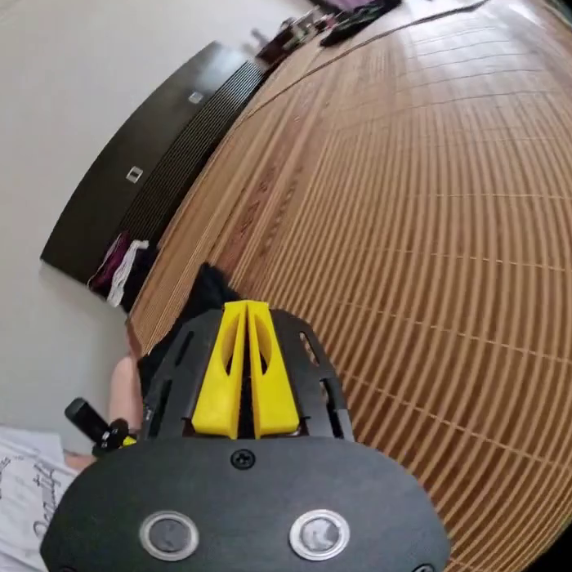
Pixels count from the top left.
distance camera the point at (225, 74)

1.559 m

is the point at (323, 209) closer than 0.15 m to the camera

no

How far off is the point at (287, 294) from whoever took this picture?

0.341 m

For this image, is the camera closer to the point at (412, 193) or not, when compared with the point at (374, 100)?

yes

